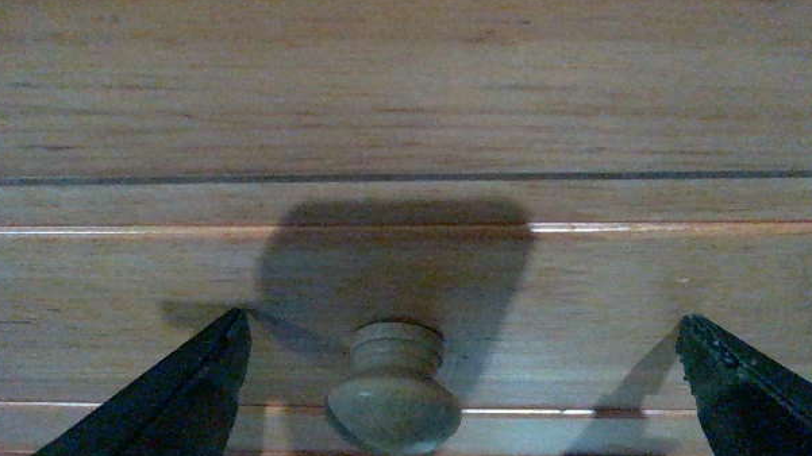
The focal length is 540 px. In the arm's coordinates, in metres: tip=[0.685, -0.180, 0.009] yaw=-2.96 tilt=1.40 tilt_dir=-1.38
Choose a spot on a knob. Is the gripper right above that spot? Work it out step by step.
Knob: at (392, 398)
Spot straight below the gripper: (461, 332)
Error right in the picture ~ -0.013 m
Error up in the picture ~ -0.015 m
Picture right, in the arm's axes = (cos(yaw), sin(yaw)) = (cos(-2.96), sin(-2.96)) = (-0.984, -0.181)
Picture up, in the arm's axes = (-sin(yaw), cos(yaw)) = (0.181, -0.984)
Move = error right * picture right + error up * picture up = -0.013 * (-0.984, -0.181) + (-0.015) * (0.181, -0.984) = (0.010, 0.017) m
Goal = tip + move = (0.685, -0.180) + (0.010, 0.017) = (0.695, -0.163) m
Distance to move = sqrt(0.010**2 + 0.017**2) = 0.01972 m
Lined up (within 0.02 m)? 0.01972 < 0.02, so yes
